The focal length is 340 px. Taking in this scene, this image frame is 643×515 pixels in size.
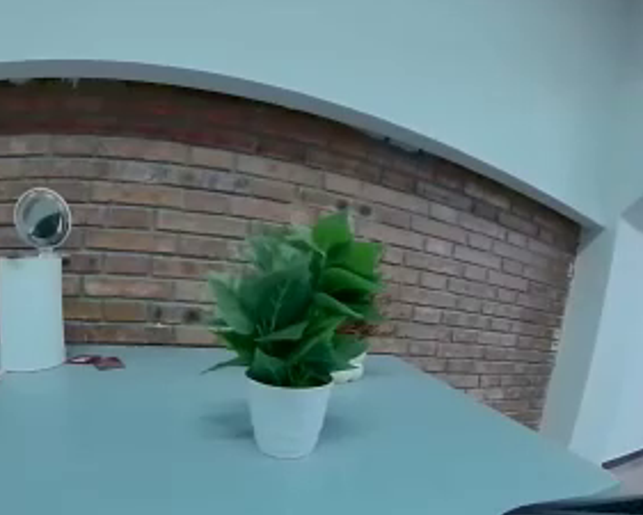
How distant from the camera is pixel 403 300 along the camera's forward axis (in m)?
1.078

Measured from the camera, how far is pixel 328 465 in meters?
0.342

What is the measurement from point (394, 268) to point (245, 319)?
78.7 cm

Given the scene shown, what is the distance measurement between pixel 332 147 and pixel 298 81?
0.214 meters

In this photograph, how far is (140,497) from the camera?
0.847ft

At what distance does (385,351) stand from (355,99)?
72.1 centimetres

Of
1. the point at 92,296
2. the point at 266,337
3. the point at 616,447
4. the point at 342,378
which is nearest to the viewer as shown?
the point at 266,337

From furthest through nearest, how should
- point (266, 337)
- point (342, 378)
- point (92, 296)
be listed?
point (92, 296) → point (342, 378) → point (266, 337)

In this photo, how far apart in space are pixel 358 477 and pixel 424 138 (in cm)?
91.7

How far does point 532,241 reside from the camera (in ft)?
4.093

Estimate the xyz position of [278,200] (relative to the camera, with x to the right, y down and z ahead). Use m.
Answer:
(-0.116, -0.154, 0.982)

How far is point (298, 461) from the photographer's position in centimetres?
35.0

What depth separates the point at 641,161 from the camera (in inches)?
43.85

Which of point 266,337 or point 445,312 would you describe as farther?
point 445,312

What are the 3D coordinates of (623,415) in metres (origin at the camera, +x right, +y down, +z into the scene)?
(1.896, 0.859, 1.492)

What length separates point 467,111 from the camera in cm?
101.1

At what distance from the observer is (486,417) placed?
53.6 centimetres

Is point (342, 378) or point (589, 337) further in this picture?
point (589, 337)

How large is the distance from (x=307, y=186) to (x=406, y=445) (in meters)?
0.762

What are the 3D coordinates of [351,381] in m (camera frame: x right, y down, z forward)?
(0.059, 0.259, 0.702)

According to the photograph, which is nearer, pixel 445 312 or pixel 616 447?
pixel 445 312

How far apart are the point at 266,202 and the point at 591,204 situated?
47.95 inches

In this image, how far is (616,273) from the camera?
1165 millimetres
